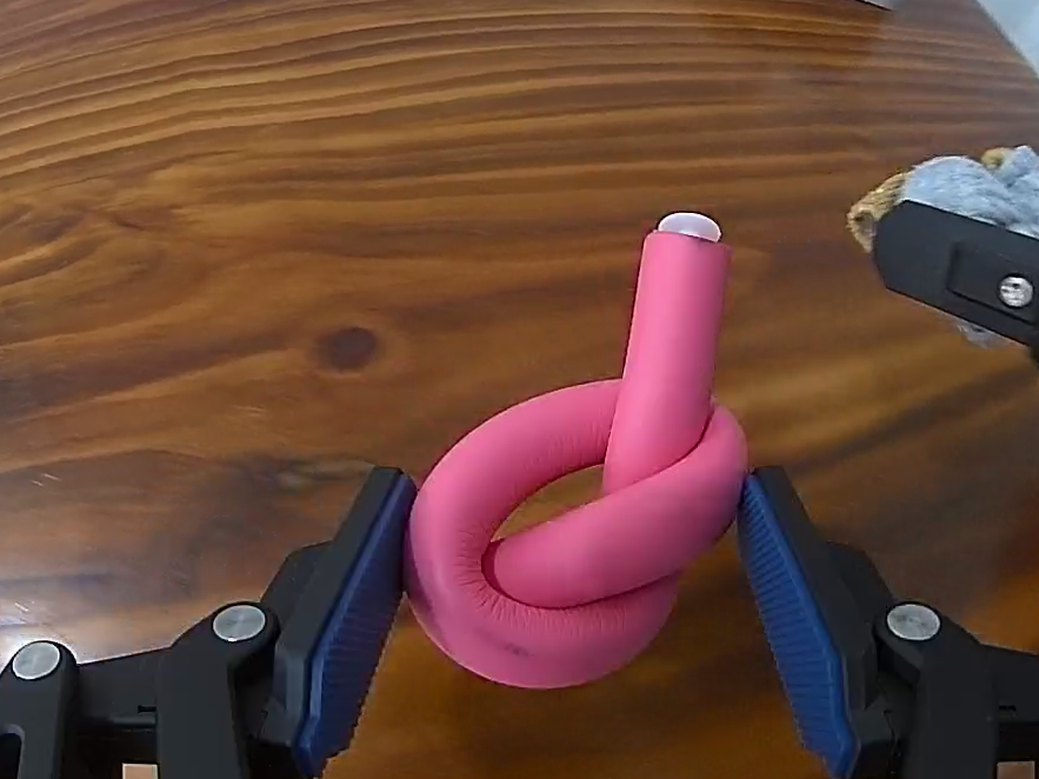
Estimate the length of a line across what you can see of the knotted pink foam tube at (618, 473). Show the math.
Actual size: about 3.7 cm
Edges: (536, 397), (702, 551)
Size in the image = sqrt((702 - 536)^2 + (551 - 397)^2) = 226 px
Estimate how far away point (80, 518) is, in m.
0.159
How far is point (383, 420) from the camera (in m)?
0.196
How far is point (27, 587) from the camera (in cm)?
14.4
